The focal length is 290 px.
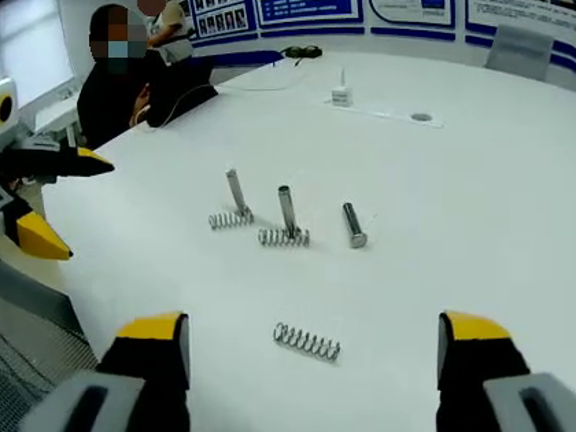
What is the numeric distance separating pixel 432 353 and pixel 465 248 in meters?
0.117

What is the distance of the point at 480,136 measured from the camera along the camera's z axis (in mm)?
399

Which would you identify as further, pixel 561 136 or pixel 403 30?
pixel 403 30

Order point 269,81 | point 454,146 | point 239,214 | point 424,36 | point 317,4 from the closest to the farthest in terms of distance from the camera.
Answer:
point 239,214 < point 454,146 < point 269,81 < point 424,36 < point 317,4

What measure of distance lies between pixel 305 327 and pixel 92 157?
0.896 feet

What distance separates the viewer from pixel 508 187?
29.6 centimetres

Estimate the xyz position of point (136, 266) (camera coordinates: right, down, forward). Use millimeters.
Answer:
(-177, 63, 302)

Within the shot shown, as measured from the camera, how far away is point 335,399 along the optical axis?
173 mm

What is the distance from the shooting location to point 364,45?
205.7 centimetres

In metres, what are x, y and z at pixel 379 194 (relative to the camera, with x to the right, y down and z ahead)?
(0.110, -0.025, 0.335)

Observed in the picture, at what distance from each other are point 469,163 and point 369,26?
2.171m

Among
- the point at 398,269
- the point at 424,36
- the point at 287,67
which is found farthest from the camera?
the point at 424,36

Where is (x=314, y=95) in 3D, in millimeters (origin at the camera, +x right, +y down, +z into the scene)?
(62, -290, 649)

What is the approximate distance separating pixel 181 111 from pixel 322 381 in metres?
0.733

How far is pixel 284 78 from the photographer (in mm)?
813

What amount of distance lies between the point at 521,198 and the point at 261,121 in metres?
0.487

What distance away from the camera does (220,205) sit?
0.369m

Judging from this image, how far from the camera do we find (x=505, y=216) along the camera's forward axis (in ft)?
0.862

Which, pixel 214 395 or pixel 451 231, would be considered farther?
pixel 451 231

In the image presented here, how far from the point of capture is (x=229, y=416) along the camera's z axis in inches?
6.76

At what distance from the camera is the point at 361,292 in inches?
9.41

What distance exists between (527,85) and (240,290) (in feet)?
3.156

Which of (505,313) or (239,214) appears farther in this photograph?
(239,214)
